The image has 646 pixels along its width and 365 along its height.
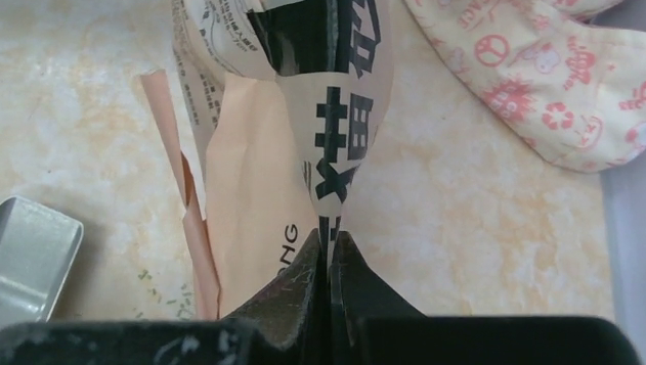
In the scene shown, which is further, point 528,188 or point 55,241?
point 528,188

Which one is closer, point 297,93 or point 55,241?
point 297,93

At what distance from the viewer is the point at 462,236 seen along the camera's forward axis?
0.414 meters

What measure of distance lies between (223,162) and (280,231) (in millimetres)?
47

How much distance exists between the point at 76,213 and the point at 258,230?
0.239 metres

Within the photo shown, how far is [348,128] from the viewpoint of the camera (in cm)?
12.2

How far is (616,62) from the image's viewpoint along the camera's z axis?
0.400 metres

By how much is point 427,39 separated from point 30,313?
0.412m

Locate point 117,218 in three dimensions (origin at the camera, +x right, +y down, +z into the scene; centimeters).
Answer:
(-15.9, 2.8, 35.0)

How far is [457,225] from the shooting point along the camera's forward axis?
415 millimetres

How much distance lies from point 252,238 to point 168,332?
138 millimetres

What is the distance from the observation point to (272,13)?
0.130 m

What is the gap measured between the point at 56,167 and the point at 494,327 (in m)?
0.381

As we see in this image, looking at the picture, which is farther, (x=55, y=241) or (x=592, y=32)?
(x=592, y=32)

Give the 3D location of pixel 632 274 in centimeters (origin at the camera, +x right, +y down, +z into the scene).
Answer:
(32.7, 9.7, 44.8)

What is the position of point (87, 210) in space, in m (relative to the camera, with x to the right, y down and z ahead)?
(-0.180, 0.021, 0.346)

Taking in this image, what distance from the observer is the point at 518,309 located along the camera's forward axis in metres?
0.415

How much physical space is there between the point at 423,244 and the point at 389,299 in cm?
32.7

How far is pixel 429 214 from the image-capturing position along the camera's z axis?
41.0 centimetres

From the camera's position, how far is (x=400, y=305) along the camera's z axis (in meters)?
0.086

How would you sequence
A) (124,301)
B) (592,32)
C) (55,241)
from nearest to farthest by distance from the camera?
(55,241) → (124,301) → (592,32)

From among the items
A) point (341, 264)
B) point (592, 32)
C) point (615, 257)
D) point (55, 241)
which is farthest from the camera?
point (615, 257)

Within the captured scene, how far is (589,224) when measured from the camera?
1.478 ft
